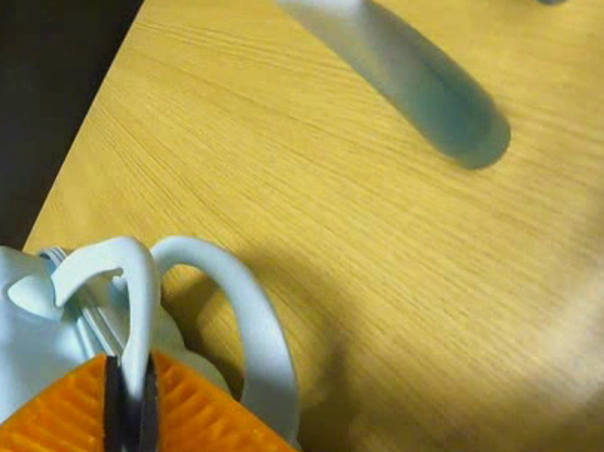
- Checking: how far is the spot at <327, 306> from my camera right now? Tell me briefly.
- The depth is 23.4 cm.
- So is the spot at <478, 190> further from the camera than 10 cm, would you say?
- yes
- Which one's nearer, the spot at <514, 134> or the spot at <261, 42>? Tell me briefly.
- I'd say the spot at <514, 134>.
- How far is the spot at <140, 310> from where the picture was taken? Tell me briefly.
- 14.1 cm, roughly.
- Depth estimate for the spot at <48, 209>, please. Tell me briefly.
- Roughly 54.2 cm.
- What's the depth to the spot at <86, 369>? Tell me briefly.
- About 12.2 cm.
- how far away is the spot at <327, 306> from the spot at <261, 42>
Tell me briefly.
- Somewhere around 23.3 cm.
